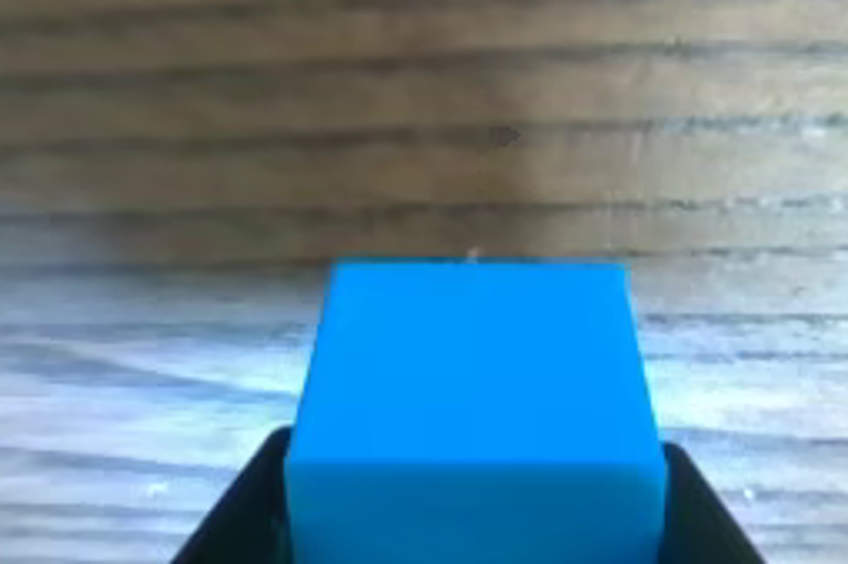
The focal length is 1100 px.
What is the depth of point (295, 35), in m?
0.11
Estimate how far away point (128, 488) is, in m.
0.13
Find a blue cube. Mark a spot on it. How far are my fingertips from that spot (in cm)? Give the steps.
Where the fingertips would meet: at (475, 497), depth: about 9.9 cm
Blue cube: at (472, 462), depth: about 7.6 cm
Ahead = object depth - fingertip depth = 7.6 - 9.9 = -2.3 cm
Right of the fingertips: about 0.0 cm
Down from the fingertips: about -1.0 cm
Straight-line distance = sqrt(ahead^2 + right^2 + down^2) = sqrt((-2.3)^2 + 0.0^2 + (-1.0)^2) = 2.5 cm
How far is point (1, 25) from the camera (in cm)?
10.8
